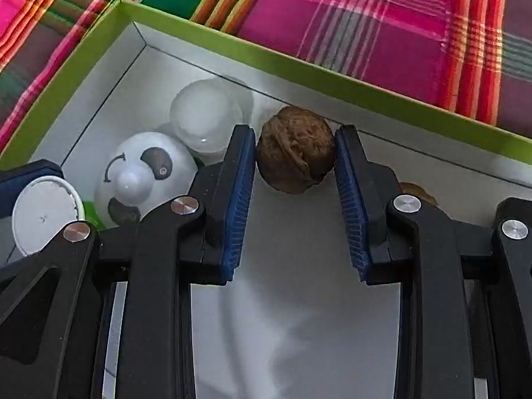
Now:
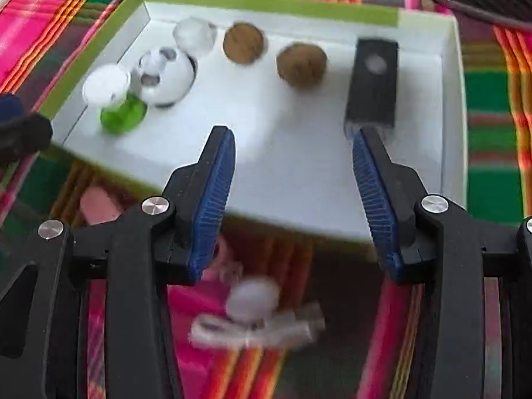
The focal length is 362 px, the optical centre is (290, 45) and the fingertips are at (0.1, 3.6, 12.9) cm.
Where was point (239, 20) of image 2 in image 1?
[296, 102]
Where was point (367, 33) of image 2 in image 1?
[518, 180]
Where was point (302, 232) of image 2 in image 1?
out of view
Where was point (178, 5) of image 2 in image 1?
[187, 43]
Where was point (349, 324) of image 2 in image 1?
out of view
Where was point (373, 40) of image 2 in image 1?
[531, 201]
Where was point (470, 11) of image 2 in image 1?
out of view
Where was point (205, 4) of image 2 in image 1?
[235, 55]
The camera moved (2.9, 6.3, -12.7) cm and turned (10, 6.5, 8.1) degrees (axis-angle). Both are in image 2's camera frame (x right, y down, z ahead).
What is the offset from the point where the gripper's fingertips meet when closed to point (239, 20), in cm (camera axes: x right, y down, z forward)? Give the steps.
Same point in image 1: (296, 102)
Lens distortion: small
With the camera's turn undone = (296, 102) rotated by (-10, -6.5, -8.1) degrees = (267, 171)
Disparity in y = 171 - 20 = 151 px
Pixels from centre = 171 - 45 = 126 px
Depth = (focal length * move down - pixels from centre * move ahead) / disparity = (362 * 6.3 - 126 * (-12.7)) / 151 = (2280.6 - (-1600.2)) / 151 = 3880.8 / 151 = 25.7 cm
Right of the camera = (x - centre x) * depth / focal length = (239 - 290) * 25.7 / 362 = -3.6 cm
Down from the camera = (y - centre y) * depth / focal length = (20 - 45) * 25.7 / 362 = -1.8 cm
From the fingertips = (right, down, depth) - fingertips = (-3.6, -1.8, 25.7) - (0.1, 3.6, 12.9) = (-3.7, -5.4, 12.8) cm
Would closing now pinch that exact spot? no
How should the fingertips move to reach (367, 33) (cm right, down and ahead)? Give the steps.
Same point in image 1: (518, 180)
Lens distortion: noticeable, but triangulation still works here
With the camera's turn undone = (518, 180) rotated by (-10, -6.5, -8.1) degrees = (499, 213)
Disparity in y = 213 - 33 = 180 px
Pixels from centre = 213 - 45 = 168 px
Depth = (focal length * move down - pixels from centre * move ahead) / disparity = (362 * 6.3 - 168 * (-12.7)) / 180 = (2280.6 - (-2133.6)) / 180 = 4414.2 / 180 = 24.5 cm
Right of the camera = (x - centre x) * depth / focal length = (367 - 290) * 24.5 / 362 = 5.2 cm
Down from the camera = (y - centre y) * depth / focal length = (33 - 45) * 24.5 / 362 = -0.8 cm
From the fingertips = (right, down, depth) - fingertips = (5.2, -0.8, 24.5) - (0.1, 3.6, 12.9) = (5.1, -4.4, 11.6) cm
Would closing now pinch that exact spot? no
